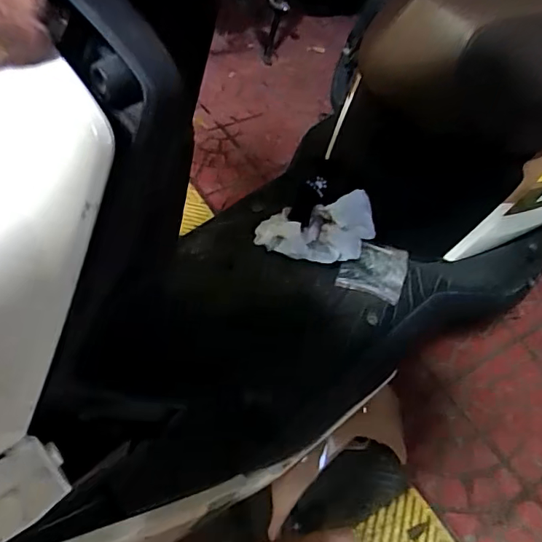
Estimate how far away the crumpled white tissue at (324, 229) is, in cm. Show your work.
Edges: (254, 243), (371, 212)
Real size ≈ 18.8 cm
Size in pixels = √((371 − 254)² + (243 − 212)²) = 121 px
Focal length ≈ 510 px
Depth = focal length × real size / size in pixels = 510 × 18.8 / 121 = 79.2 cm
